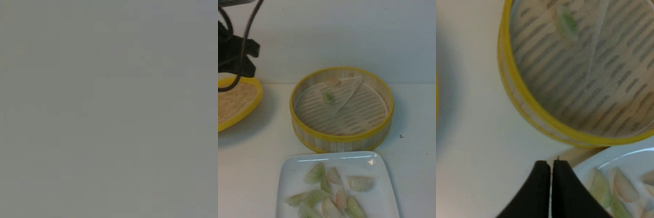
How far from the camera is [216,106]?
432 mm

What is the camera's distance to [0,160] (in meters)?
0.366

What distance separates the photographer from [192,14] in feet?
1.770

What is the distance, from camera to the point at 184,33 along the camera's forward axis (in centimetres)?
51.0

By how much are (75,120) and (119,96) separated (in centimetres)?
4.2

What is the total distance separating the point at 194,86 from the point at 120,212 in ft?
0.455

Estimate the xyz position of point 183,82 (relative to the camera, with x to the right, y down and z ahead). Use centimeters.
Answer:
(5.1, -1.9, 45.2)

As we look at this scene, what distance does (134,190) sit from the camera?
1.169 feet

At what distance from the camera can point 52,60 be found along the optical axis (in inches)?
18.15

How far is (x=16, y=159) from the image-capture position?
36.8cm

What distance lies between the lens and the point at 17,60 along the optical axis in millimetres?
457

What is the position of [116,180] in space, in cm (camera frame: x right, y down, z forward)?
(0.4, 4.0, 36.2)

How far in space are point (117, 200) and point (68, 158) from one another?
0.138 feet

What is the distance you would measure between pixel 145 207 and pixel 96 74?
0.132 metres

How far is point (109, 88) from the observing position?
0.439 meters

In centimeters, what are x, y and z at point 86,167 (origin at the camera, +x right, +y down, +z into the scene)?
(-1.3, 3.3, 36.8)
